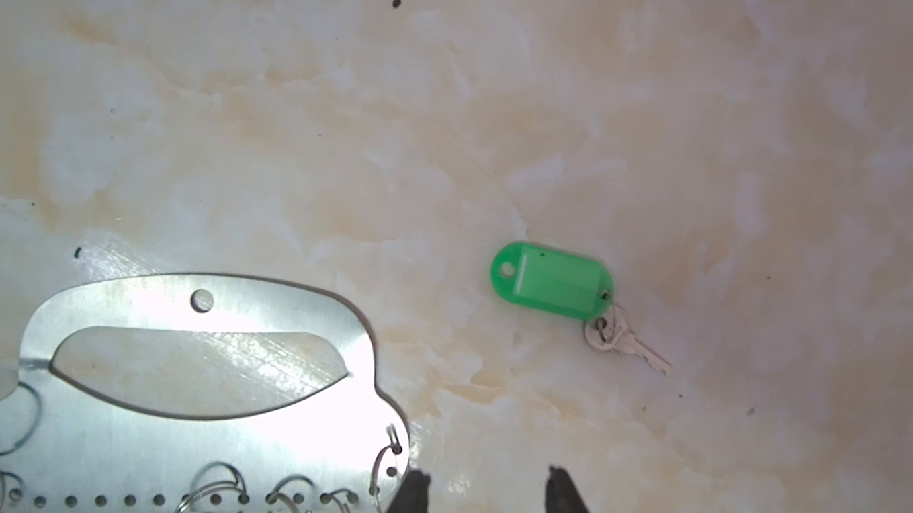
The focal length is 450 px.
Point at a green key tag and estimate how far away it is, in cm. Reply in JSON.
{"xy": [549, 279], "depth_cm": 17.2}
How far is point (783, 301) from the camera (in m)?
0.19
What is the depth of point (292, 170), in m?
0.16
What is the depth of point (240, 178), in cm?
16.3
